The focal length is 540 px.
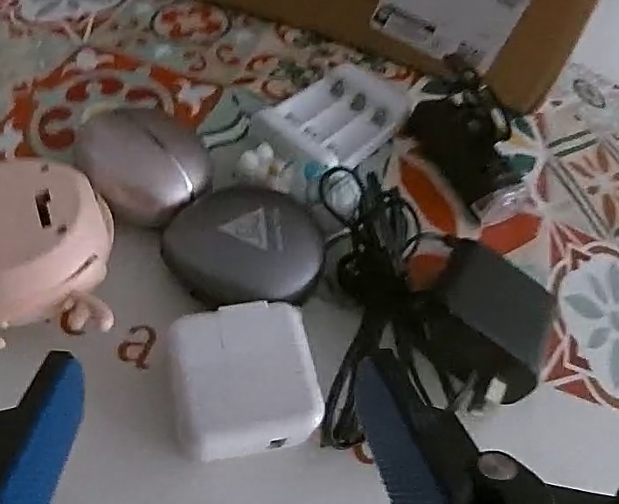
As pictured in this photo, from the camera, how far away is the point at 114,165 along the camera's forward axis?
0.199 metres

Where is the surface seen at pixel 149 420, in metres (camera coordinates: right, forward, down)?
(-0.053, 0.172, 0.058)

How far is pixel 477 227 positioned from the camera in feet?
0.832

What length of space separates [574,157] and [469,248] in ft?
0.506

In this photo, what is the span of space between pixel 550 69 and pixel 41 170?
0.265 metres

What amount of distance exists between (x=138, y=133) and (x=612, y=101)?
0.355 meters

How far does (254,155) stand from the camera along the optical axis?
0.224m

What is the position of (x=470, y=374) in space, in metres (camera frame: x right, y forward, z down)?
(0.059, 0.187, 0.044)

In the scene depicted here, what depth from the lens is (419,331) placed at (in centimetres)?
18.9

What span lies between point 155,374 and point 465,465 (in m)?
0.129

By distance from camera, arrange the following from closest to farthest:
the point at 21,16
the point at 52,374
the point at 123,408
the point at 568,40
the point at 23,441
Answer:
the point at 23,441 → the point at 52,374 → the point at 123,408 → the point at 568,40 → the point at 21,16

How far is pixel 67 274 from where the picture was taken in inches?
6.31

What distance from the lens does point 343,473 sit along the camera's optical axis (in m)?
0.176

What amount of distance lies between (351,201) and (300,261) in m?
0.040

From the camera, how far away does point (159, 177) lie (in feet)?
0.653

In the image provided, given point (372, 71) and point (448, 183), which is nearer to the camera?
point (448, 183)

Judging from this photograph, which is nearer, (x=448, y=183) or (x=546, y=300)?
(x=546, y=300)

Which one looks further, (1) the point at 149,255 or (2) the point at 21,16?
(2) the point at 21,16

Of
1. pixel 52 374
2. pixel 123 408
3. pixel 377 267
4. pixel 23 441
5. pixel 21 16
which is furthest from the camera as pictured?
pixel 21 16

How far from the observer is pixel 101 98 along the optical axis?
252 mm

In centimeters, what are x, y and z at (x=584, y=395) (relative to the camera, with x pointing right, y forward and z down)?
(12.5, 21.3, 6.4)

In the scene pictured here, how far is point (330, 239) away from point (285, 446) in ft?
0.274

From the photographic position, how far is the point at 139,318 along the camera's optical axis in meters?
0.192
